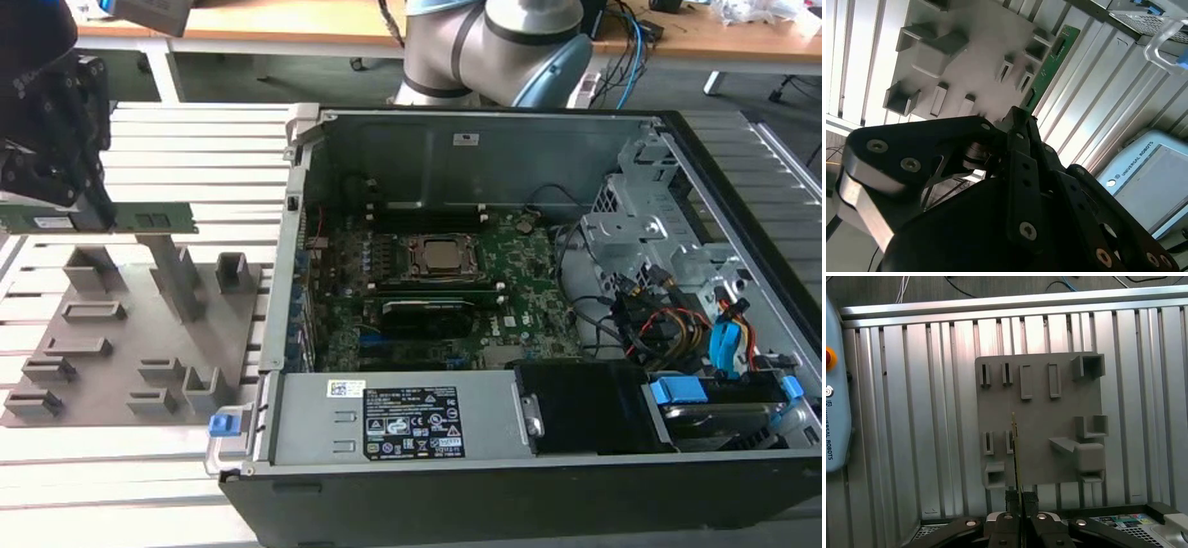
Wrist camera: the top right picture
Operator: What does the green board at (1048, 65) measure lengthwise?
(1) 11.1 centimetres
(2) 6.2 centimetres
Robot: (2)
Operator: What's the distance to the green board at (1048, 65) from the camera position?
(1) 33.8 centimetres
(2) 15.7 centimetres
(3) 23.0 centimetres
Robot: (2)
